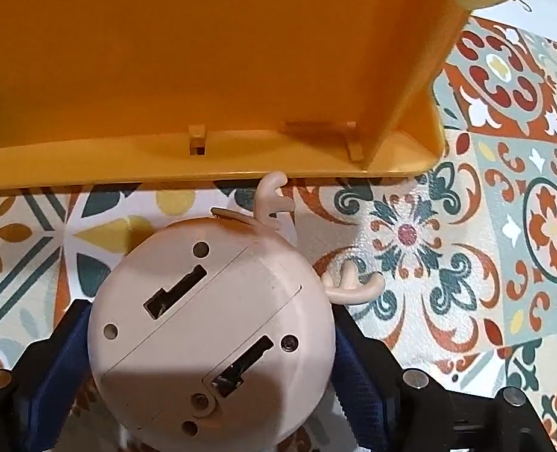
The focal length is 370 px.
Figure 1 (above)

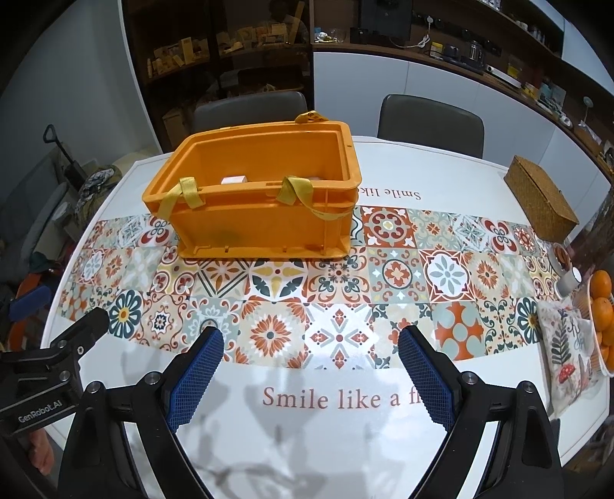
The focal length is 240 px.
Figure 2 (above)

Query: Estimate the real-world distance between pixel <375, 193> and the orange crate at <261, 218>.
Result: 10 inches
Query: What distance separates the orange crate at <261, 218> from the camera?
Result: 12 inches
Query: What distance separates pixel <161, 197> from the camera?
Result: 10 inches
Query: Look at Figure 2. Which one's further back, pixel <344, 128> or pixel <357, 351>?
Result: Pixel <344, 128>
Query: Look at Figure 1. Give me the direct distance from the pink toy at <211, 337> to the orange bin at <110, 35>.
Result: 3 inches
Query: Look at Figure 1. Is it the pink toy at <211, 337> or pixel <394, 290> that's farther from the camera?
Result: Pixel <394, 290>
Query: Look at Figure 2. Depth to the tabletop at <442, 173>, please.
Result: 20 inches
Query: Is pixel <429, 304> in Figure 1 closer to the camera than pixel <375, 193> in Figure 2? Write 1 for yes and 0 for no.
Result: 1
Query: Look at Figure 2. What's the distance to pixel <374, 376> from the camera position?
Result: 11 inches
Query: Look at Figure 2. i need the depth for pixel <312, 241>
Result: 14 inches
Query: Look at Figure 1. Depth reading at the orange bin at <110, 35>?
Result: 3 inches
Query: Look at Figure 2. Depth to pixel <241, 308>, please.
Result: 13 inches
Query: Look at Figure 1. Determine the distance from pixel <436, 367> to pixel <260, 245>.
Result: 4 inches
